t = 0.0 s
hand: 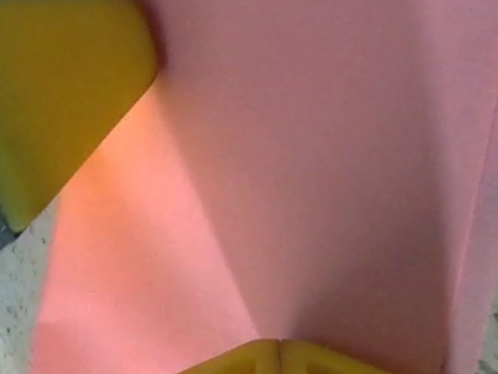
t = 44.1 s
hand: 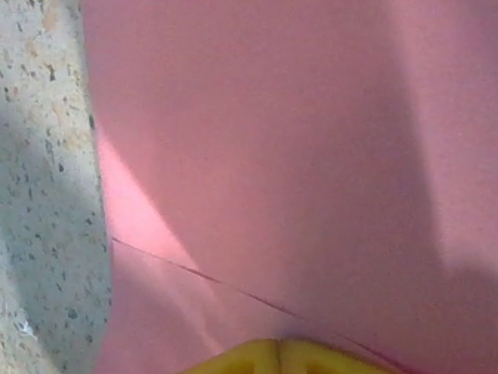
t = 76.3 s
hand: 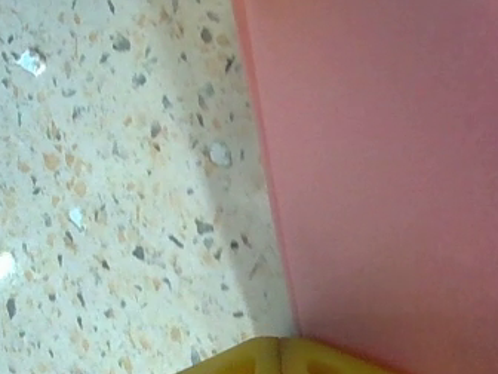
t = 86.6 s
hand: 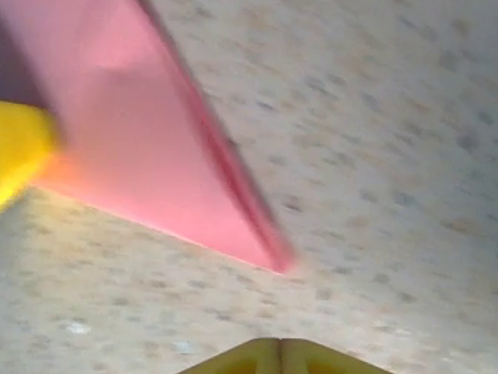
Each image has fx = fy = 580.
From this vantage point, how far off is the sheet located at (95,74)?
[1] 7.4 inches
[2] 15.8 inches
[1]
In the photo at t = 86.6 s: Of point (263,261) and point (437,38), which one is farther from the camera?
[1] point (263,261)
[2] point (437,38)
[1]
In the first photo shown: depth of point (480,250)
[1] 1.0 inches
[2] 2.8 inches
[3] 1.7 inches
[2]
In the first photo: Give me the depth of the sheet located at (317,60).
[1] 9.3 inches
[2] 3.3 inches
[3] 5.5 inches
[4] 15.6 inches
[2]
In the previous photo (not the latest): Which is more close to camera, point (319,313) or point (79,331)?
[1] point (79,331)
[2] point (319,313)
[2]
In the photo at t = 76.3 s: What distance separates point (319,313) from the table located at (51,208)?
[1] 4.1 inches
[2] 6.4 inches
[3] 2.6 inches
[3]
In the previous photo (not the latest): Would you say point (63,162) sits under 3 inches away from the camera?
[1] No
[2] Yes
[1]
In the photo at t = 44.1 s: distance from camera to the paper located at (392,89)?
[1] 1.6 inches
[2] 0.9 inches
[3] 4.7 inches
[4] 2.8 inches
[4]
